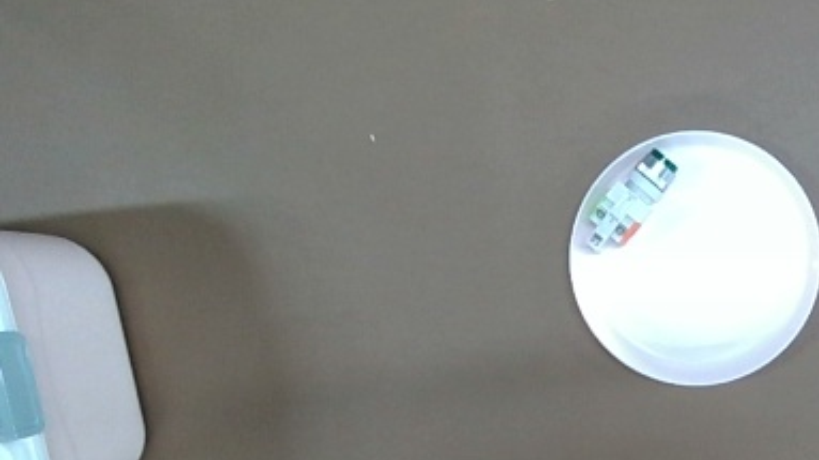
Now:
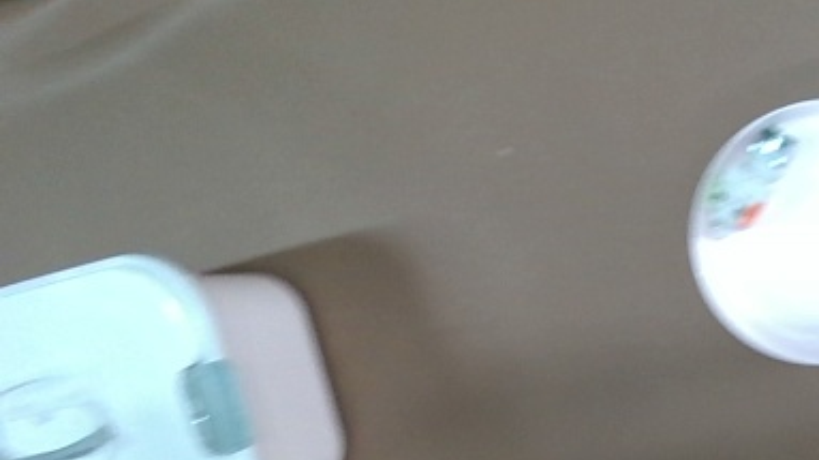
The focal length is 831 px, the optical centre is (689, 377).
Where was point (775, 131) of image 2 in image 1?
[660, 155]
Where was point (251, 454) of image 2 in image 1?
[38, 442]
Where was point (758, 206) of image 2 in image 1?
[635, 226]
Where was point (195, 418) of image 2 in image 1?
out of view
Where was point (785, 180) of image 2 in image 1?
[662, 204]
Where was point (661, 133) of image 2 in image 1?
[543, 142]
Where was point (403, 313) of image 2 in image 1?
[234, 296]
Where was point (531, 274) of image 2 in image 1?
[388, 269]
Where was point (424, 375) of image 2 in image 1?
[253, 366]
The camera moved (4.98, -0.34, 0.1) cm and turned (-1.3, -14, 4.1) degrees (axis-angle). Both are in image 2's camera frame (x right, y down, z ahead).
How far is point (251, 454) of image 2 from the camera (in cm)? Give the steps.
In image 1: (38, 442)
Lens distortion: too large to triangulate
Estimated depth ~ 59.2 cm
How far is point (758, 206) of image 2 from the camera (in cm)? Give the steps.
In image 1: (635, 226)
Lens distortion: small
Corrected for the turn = (635, 226) rotated by (1.3, 14, -4.1) degrees = (828, 201)
Disparity in x = 828 - 758 = 70 px
Pixels from centre = 828 - 689 = 139 px
Depth = (focal length * move right - pixels from centre * move ahead) / disparity = (831 * 4.98 - 139 * 0.1) / 70 = (4138.38 - 13.9) / 70 = 4124.48 / 70 = 58.9 cm
